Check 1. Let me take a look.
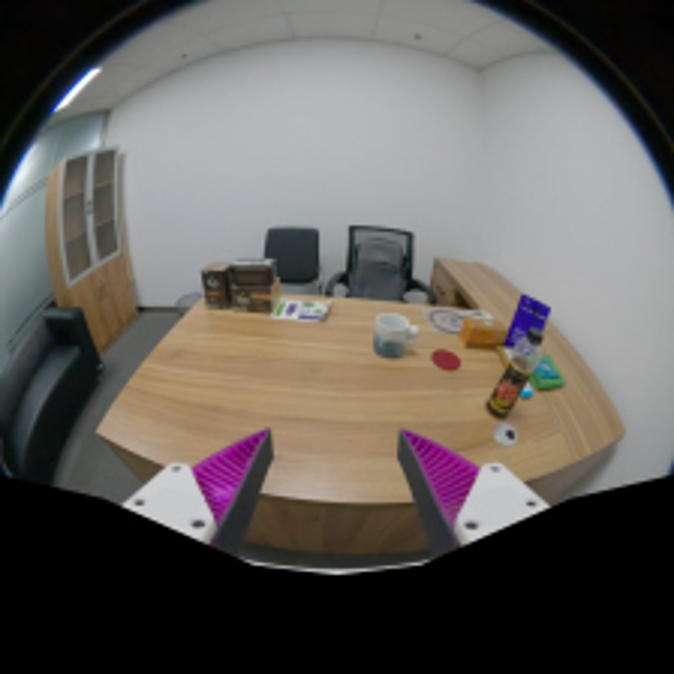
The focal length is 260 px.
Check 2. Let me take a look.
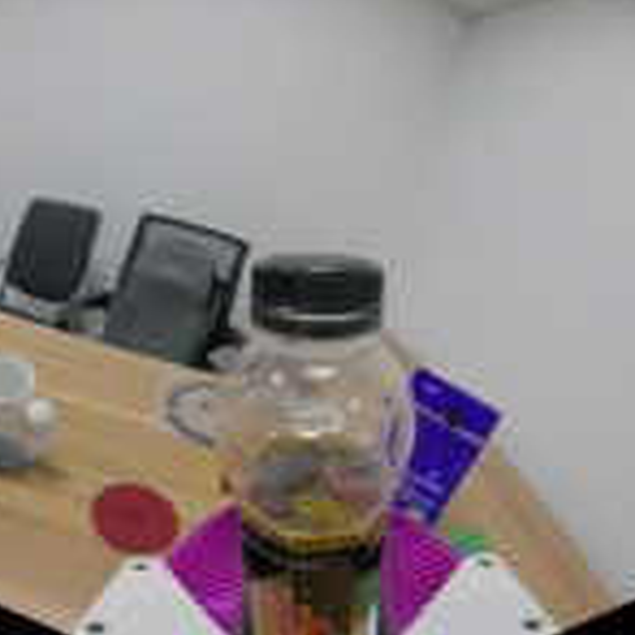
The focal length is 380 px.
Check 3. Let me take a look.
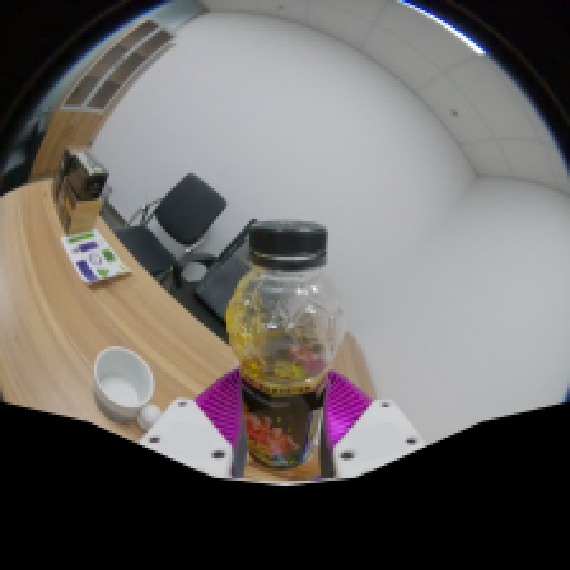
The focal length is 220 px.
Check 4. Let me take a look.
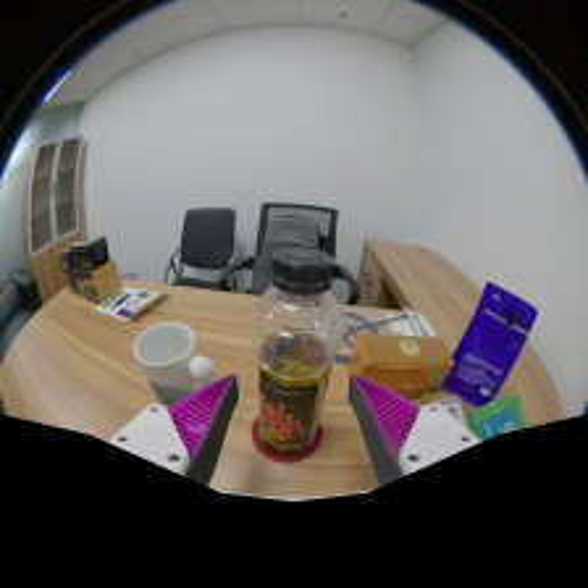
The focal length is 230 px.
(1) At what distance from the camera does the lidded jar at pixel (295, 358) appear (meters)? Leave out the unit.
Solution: 0.144
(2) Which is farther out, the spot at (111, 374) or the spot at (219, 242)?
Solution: spot at (219, 242)
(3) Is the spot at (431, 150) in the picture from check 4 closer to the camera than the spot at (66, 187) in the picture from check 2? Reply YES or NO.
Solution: YES
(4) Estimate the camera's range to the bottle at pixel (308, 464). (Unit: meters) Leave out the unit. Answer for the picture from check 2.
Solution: 0.084
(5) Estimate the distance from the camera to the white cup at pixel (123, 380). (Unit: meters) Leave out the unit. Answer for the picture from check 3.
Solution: 0.241
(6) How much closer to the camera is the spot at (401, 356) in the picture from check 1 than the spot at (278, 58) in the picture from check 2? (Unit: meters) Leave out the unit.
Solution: 0.714
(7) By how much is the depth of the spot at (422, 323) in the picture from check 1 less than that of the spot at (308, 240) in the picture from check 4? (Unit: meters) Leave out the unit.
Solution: 0.195
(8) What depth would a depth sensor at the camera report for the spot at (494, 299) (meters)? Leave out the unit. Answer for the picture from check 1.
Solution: 1.141
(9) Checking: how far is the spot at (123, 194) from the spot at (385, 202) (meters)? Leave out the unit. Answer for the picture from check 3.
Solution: 2.185
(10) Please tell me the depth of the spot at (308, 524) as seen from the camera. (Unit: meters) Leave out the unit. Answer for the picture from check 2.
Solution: 0.087
